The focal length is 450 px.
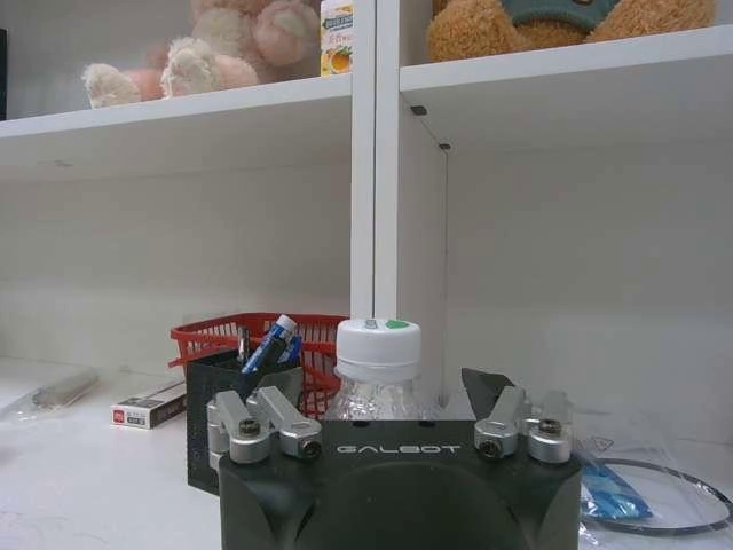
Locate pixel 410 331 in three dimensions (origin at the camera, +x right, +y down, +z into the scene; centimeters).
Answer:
(1.8, 1.9, 16.6)

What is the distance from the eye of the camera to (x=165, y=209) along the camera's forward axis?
2.343ft

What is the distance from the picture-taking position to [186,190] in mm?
698

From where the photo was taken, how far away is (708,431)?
0.488m

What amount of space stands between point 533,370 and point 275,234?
15.44 inches

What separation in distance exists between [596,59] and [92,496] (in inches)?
20.11

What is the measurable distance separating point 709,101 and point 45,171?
0.825m

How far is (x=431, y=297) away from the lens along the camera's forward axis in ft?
1.585

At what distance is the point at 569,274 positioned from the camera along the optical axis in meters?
0.528

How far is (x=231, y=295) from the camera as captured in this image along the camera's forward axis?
0.682 m

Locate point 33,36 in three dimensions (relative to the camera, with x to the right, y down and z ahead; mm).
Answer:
(-582, -432, 792)

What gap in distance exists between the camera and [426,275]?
46.0 centimetres

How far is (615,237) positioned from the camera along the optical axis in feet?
1.671

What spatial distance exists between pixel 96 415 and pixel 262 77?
465 mm

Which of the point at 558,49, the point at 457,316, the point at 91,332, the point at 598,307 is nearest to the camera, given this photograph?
the point at 558,49

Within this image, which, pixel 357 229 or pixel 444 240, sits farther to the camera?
pixel 444 240

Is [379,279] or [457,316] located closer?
[379,279]

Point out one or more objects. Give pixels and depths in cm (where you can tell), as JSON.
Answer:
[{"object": "black pen holder", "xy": [202, 430]}, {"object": "blue pen", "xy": [269, 342], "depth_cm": 38.5}, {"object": "coiled cable", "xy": [676, 504]}, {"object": "small clear water bottle", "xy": [379, 370]}, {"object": "red basket", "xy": [226, 335]}]
